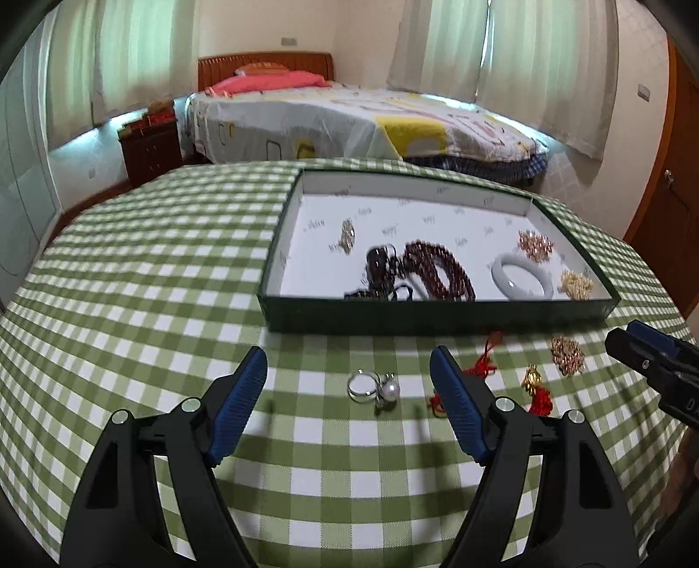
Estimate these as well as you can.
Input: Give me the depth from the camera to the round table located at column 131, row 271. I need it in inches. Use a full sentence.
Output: Seen from the camera, the round table located at column 131, row 271 lies at a depth of 7.7 inches.
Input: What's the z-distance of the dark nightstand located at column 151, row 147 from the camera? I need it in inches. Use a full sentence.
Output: Measured from the camera, the dark nightstand located at column 151, row 147 is 52.1 inches away.
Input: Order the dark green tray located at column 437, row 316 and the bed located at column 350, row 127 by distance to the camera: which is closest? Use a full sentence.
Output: Depth-wise, of the dark green tray located at column 437, row 316 and the bed located at column 350, row 127, the nearer is the dark green tray.
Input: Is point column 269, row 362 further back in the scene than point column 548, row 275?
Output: Nope
